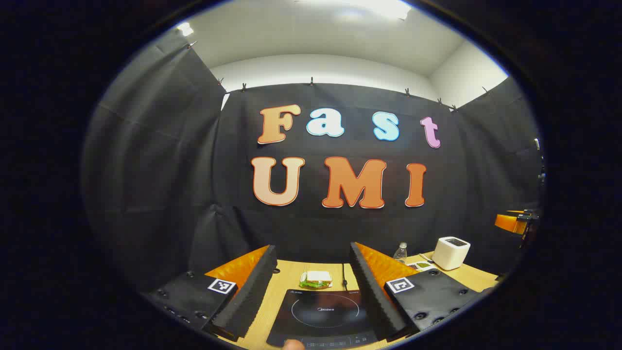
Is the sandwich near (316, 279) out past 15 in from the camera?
Yep.
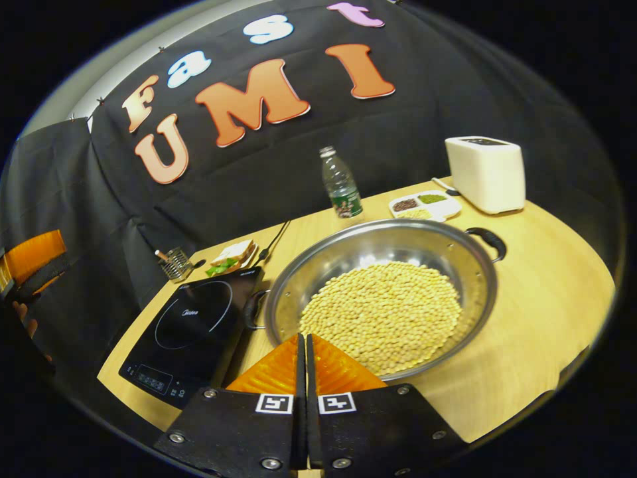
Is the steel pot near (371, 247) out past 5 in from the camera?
Yep.
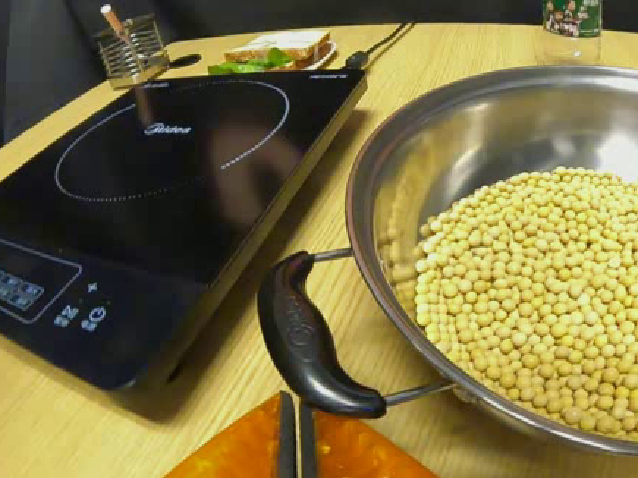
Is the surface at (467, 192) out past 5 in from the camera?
Yep.
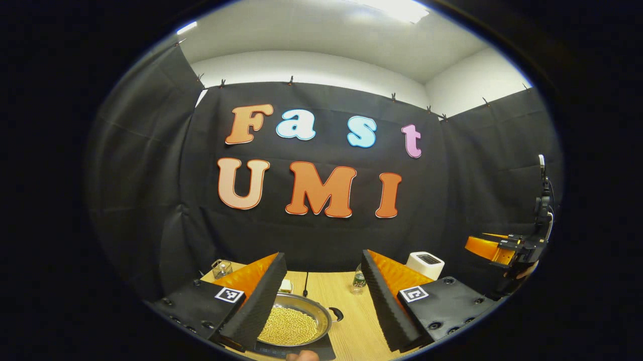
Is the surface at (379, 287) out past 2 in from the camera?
Yep.
